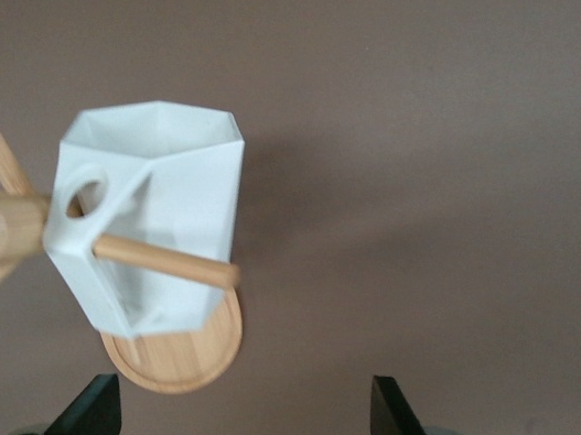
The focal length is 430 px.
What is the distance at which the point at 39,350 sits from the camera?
1.324 feet

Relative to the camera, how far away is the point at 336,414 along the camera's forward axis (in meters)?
0.454

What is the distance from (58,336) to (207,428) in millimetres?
179

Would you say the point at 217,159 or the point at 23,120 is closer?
the point at 217,159

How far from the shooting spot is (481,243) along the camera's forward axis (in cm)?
47.1

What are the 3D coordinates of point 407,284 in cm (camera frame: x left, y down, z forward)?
(-12.5, 7.2, 46.0)

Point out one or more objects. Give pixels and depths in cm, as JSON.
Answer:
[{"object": "thin bamboo peg", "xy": [165, 261], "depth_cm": 15.0}, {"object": "cup", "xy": [153, 230], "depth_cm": 17.3}]

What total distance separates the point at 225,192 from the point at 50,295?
0.312 metres

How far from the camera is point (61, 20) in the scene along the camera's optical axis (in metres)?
0.397

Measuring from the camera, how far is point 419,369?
0.466 meters

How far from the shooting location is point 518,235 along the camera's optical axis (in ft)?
1.568

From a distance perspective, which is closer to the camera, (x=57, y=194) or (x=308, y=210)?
(x=57, y=194)

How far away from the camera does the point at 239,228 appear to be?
43.0cm

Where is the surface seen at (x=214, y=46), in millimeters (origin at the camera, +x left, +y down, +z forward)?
(74, -166, 420)

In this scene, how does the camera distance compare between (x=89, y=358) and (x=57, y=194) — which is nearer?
(x=57, y=194)

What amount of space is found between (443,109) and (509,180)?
4.22 inches

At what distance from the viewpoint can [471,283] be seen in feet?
1.546

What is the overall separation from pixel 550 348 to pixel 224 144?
19.01 inches
